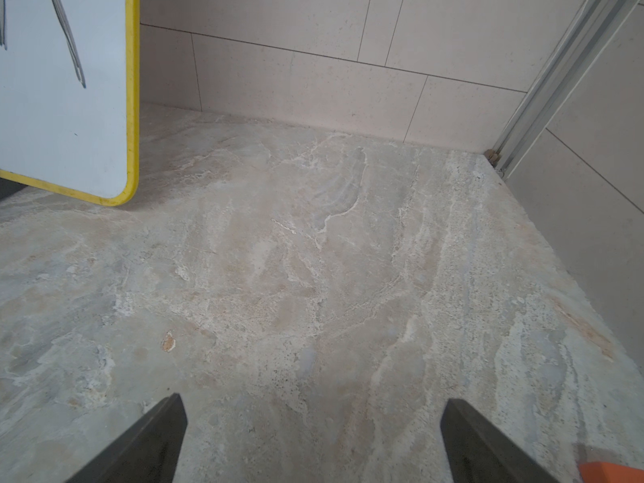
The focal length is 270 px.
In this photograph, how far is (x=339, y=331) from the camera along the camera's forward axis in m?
0.191

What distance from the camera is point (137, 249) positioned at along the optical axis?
0.681 ft

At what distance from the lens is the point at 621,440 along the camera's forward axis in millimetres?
173

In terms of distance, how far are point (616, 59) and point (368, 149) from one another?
27.1 centimetres

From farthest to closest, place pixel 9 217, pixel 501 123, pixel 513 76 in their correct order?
pixel 501 123
pixel 513 76
pixel 9 217

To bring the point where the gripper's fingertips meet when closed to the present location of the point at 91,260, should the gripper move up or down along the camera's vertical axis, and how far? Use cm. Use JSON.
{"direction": "up", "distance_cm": 4.3}

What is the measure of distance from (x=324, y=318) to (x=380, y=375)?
0.169 ft

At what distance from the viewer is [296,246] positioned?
0.781 feet

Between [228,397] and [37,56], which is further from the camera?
[37,56]

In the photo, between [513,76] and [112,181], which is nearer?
[112,181]

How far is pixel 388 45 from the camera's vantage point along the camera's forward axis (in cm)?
36.0

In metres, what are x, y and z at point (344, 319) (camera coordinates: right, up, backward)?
(0.016, -0.054, -0.198)

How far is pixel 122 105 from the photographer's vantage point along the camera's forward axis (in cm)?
18.5

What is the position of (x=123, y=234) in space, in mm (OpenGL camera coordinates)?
(-162, 5, -215)

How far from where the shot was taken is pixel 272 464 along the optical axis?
0.134 metres

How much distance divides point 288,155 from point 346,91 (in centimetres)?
14.0

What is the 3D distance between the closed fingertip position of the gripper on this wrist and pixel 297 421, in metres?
0.070

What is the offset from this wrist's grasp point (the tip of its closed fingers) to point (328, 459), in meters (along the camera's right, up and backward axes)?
(0.007, -0.053, -0.048)

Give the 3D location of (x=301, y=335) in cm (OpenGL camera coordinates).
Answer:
(-1.5, -6.1, -18.4)

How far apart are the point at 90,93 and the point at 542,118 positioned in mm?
505

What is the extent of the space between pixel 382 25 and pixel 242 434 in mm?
417

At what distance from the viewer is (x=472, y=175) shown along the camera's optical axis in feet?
1.218

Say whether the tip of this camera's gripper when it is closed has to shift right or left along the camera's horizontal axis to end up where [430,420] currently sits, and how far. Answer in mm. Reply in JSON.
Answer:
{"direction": "right", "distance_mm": 69}

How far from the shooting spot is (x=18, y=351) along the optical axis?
0.147 metres

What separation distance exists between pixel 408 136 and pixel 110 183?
39.1 cm

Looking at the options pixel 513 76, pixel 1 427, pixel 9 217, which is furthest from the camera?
pixel 513 76
